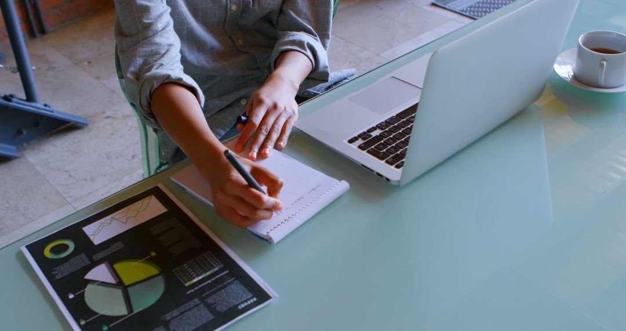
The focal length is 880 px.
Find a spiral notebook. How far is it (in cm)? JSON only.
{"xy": [291, 195], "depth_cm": 110.4}
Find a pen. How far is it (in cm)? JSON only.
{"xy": [242, 171], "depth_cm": 107.0}
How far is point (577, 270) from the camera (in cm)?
102.0
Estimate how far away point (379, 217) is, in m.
1.09
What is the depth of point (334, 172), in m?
1.15
